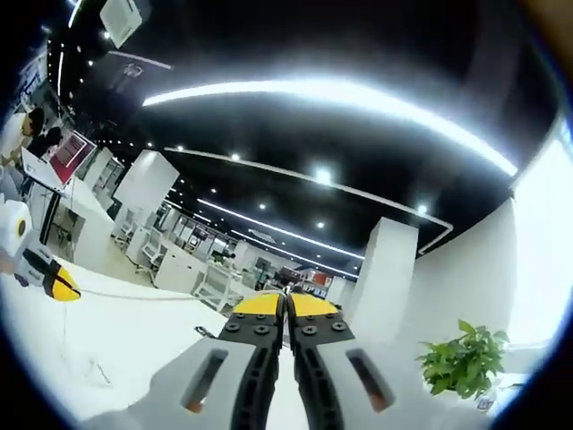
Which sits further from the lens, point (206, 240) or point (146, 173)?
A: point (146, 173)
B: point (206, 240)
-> B
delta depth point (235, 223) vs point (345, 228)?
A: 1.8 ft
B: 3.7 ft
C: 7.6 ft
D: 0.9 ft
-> B
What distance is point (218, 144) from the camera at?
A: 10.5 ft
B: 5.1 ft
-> A
